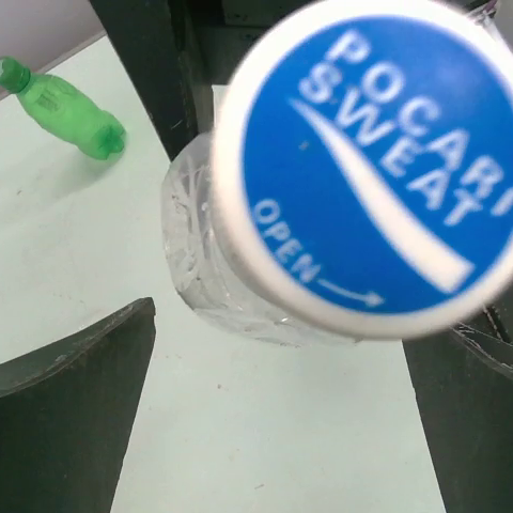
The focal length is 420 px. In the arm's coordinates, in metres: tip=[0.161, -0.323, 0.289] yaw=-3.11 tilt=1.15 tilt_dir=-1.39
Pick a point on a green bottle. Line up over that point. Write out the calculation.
Green bottle: pixel (50, 100)
Where the gripper would land: (368, 343)
Gap right in the image: about -0.311 m
Gap up in the image: about 0.257 m
Image right, in the arm's axes = (cos(yaw), sin(yaw)) = (cos(-3.11), sin(-3.11)) = (-1.000, -0.032)
Image up, in the arm's axes = (-sin(yaw), cos(yaw)) = (0.032, -1.000)
Move = gap right * image right + gap up * image up = -0.311 * (-1.000, -0.032) + 0.257 * (0.032, -1.000) = (0.319, -0.247) m
Goal = tip + move = (0.161, -0.323) + (0.319, -0.247) = (0.480, -0.570) m
Length of the move = sqrt(0.319^2 + (-0.247)^2) = 0.403 m
Lined up before moving (within 0.02 m)? 0.403 >= 0.02, so no
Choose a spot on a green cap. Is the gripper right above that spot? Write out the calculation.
Green cap: pixel (11, 74)
Where the gripper would land: (368, 343)
Gap right in the image: about -0.315 m
Gap up in the image: about 0.258 m
Image right, in the arm's axes = (cos(yaw), sin(yaw)) = (cos(-3.11), sin(-3.11)) = (-1.000, -0.032)
Image up, in the arm's axes = (-sin(yaw), cos(yaw)) = (0.032, -1.000)
Move = gap right * image right + gap up * image up = -0.315 * (-1.000, -0.032) + 0.258 * (0.032, -1.000) = (0.323, -0.248) m
Goal = tip + move = (0.161, -0.323) + (0.323, -0.248) = (0.484, -0.571) m
Length of the move = sqrt(0.323^2 + (-0.248)^2) = 0.407 m
Lined up (within 0.02 m)? 0.407 >= 0.02, so no
